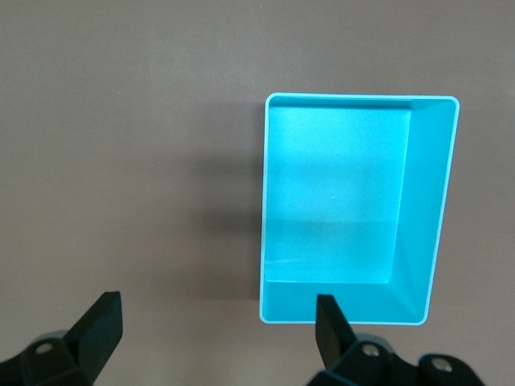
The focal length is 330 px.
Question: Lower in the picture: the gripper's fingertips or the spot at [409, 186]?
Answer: the gripper's fingertips

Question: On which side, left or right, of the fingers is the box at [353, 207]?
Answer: right

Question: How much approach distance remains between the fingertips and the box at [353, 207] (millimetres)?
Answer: 369

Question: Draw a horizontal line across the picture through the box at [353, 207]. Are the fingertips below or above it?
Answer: below

